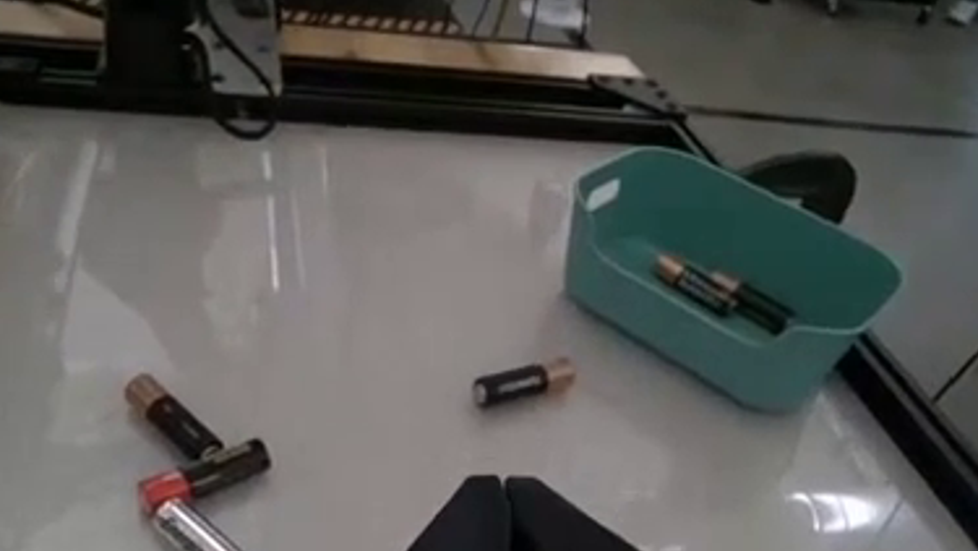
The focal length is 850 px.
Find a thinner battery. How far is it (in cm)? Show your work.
Pixel: (233, 466)
Edges: (141, 501), (267, 452)
Apparent span = √((267 − 141)² + (501 − 452)²) = 135 px
Real span ≈ 5.0 cm
Distance = focal length × real span / apparent span = 850 × 5.0 / 135 = 31.5 cm
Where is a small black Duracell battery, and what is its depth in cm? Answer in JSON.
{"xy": [533, 379], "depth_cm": 38.4}
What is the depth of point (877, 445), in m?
0.404
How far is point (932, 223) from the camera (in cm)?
254.2
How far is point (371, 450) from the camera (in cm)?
35.2
